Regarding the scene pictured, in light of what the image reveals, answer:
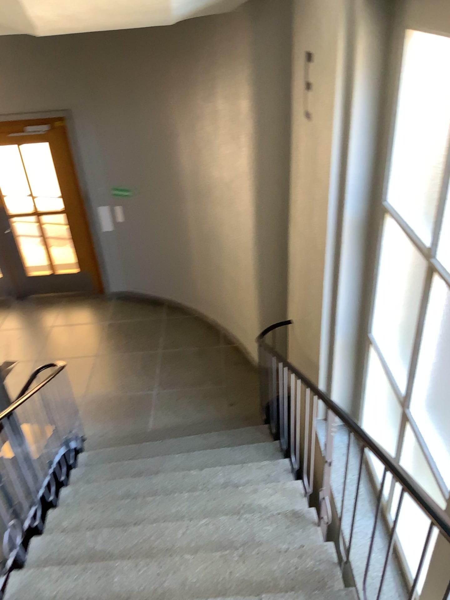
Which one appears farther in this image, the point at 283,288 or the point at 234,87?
the point at 283,288

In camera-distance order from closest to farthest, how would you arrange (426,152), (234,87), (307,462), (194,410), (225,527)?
(426,152)
(225,527)
(307,462)
(234,87)
(194,410)

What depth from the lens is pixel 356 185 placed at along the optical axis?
269cm

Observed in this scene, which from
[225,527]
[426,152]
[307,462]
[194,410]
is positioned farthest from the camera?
[194,410]

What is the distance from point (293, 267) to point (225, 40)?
1986mm

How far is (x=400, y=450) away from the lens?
8.65 ft

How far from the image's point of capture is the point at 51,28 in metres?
2.91

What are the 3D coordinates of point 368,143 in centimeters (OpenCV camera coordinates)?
(74, -77, 256)

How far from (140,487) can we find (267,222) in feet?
8.07

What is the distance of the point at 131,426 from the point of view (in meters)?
4.59

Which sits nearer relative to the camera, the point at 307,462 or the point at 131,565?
the point at 131,565

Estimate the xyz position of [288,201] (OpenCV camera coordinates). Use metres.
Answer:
(0.56, -0.80, 4.33)

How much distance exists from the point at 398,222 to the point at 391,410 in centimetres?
104

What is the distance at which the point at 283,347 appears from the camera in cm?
478

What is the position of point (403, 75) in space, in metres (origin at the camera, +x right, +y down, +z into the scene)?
(0.83, -1.02, 2.33)

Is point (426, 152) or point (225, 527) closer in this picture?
point (426, 152)

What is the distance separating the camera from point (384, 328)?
10.2 feet

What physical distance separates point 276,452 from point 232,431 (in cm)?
66

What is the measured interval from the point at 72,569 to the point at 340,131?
263 centimetres

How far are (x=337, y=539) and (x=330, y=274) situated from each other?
4.77ft

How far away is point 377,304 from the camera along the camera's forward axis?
9.98 ft

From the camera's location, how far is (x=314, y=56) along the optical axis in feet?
10.7

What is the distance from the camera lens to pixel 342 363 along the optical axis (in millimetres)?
3318
